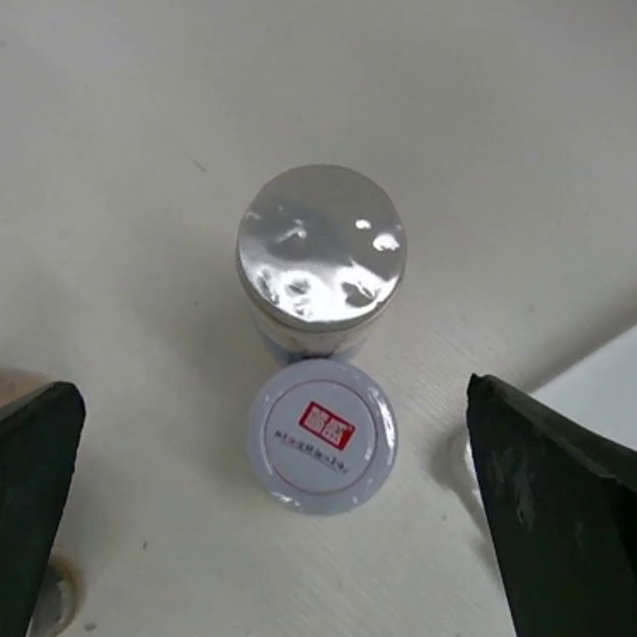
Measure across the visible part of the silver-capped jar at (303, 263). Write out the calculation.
Real size ≈ 5.5 cm
Edge pixels: (237, 263), (404, 263)
Apparent size = 404 − 237 = 167 px
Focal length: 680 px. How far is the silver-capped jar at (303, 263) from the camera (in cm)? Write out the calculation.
Depth = focal length × real size / apparent size = 680 × 5.5 / 167 = 22.4 cm
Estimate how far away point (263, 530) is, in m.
0.34
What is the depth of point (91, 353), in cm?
36.4
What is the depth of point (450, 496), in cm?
34.6
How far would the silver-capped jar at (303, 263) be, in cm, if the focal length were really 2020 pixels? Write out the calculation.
Depth = focal length × real size / apparent size = 2020 × 5.5 / 167 = 66.5 cm
